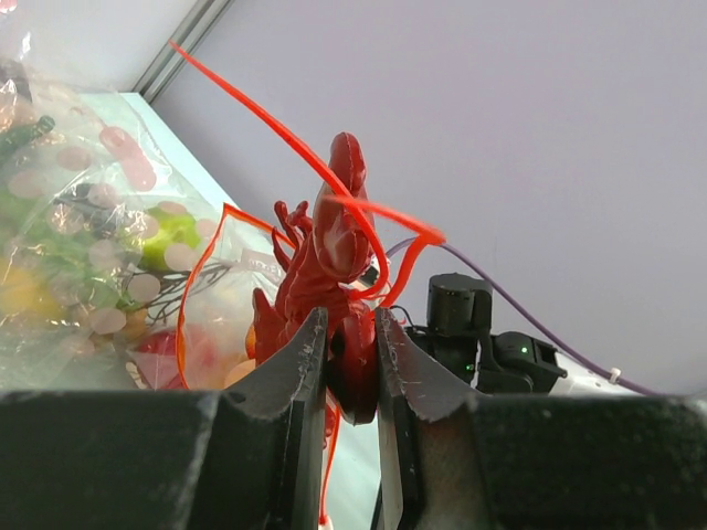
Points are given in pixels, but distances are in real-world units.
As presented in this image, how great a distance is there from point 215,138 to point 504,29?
490 mm

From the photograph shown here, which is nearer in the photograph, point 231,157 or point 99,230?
point 99,230

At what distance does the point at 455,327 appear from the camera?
47.0 centimetres

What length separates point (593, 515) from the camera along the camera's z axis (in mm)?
28

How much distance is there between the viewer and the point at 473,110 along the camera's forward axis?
648mm

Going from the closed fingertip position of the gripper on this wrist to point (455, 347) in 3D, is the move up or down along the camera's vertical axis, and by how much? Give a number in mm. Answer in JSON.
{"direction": "down", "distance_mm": 80}

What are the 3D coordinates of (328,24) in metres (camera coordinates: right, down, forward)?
(-0.038, -0.353, 0.645)

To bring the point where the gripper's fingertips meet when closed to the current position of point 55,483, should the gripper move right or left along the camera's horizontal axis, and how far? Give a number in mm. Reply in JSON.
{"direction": "left", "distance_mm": 19}

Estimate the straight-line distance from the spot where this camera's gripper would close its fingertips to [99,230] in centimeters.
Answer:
29.1

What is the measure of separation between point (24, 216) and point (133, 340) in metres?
0.138

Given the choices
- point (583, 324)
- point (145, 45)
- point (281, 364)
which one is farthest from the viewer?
point (583, 324)

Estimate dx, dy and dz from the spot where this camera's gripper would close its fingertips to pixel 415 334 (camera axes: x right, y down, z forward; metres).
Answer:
(0.073, 0.068, 0.346)

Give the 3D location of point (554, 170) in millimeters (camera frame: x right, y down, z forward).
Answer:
(306, -136, 654)

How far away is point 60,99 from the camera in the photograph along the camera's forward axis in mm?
386

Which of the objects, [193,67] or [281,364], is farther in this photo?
[193,67]

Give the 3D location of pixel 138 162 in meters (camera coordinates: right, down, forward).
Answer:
(-0.201, -0.090, 0.400)

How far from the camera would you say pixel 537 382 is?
1.455 feet

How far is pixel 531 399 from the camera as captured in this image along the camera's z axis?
3.3cm

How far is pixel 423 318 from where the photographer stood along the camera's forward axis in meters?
0.798

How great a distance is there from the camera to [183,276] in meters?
0.393

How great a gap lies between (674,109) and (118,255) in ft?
2.333

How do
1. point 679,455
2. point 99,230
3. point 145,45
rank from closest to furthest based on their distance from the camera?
1. point 679,455
2. point 99,230
3. point 145,45

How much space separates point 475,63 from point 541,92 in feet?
0.343

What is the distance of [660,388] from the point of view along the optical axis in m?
0.751

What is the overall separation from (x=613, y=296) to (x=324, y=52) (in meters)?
0.612

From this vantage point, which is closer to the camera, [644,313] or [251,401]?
[251,401]

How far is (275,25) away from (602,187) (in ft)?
1.831
